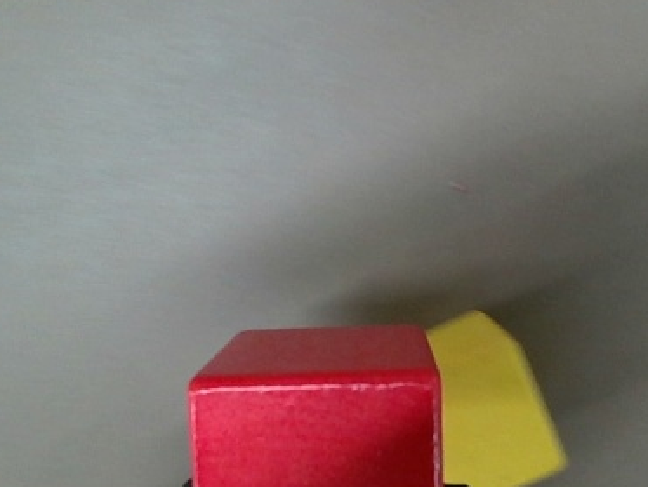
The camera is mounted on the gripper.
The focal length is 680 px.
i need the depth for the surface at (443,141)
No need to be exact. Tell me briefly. The camera is 0.26 m from the surface at (443,141).
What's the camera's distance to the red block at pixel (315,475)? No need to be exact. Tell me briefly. The camera is 0.13 m from the red block at pixel (315,475).
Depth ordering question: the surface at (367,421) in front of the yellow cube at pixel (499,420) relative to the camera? Yes.
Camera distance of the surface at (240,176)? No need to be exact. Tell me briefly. It's about 0.26 m away.
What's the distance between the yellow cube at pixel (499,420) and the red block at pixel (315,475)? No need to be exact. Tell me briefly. Just about 0.11 m.
